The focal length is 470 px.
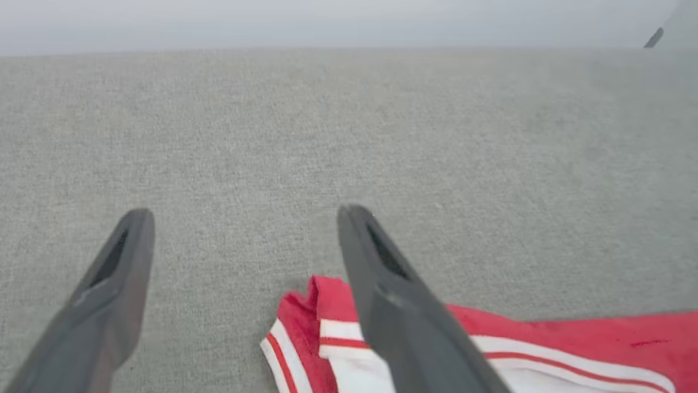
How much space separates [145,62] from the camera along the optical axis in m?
0.361

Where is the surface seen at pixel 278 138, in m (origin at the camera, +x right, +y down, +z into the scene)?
(-0.050, -0.041, 0.327)

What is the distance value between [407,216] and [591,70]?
0.943 ft

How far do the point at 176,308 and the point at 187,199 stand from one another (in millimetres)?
70

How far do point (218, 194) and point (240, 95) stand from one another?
3.99 inches

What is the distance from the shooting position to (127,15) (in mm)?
482

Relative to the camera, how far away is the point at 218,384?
22.3 cm

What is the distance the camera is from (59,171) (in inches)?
10.72

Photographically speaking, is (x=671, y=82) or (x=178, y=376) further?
(x=671, y=82)

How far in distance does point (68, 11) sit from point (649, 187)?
56.3 cm

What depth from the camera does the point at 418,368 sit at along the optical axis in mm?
74

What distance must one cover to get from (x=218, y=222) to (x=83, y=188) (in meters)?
0.090

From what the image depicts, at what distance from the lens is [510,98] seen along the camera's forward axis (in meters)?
0.412

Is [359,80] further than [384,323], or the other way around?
[359,80]

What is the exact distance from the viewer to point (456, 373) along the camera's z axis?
71 millimetres

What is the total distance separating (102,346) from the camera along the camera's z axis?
0.069 meters

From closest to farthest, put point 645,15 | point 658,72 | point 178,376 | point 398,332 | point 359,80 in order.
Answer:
point 398,332 → point 178,376 → point 359,80 → point 658,72 → point 645,15

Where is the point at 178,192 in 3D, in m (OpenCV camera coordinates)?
(-0.107, -0.002, 0.281)

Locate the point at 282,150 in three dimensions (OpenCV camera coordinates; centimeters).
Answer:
(-4.6, -3.2, 32.0)

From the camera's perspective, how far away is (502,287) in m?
0.291

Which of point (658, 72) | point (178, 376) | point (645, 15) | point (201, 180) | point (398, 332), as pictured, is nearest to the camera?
point (398, 332)

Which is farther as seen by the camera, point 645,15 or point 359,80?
point 645,15

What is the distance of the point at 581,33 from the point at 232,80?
0.596 meters
